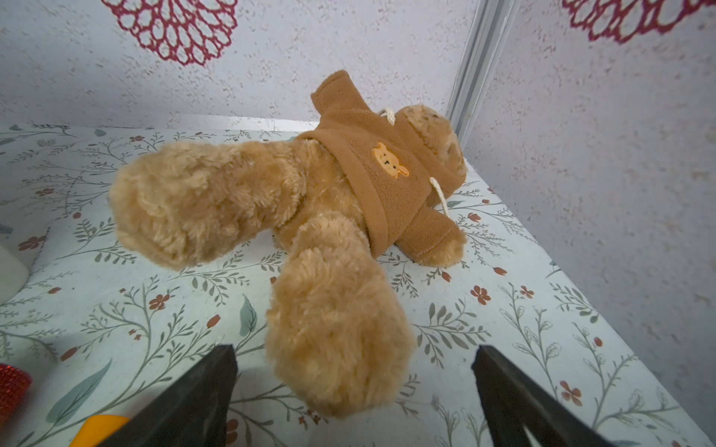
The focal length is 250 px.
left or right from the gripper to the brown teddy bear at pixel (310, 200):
left
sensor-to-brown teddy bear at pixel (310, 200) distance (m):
0.19
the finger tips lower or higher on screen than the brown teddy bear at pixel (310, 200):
lower
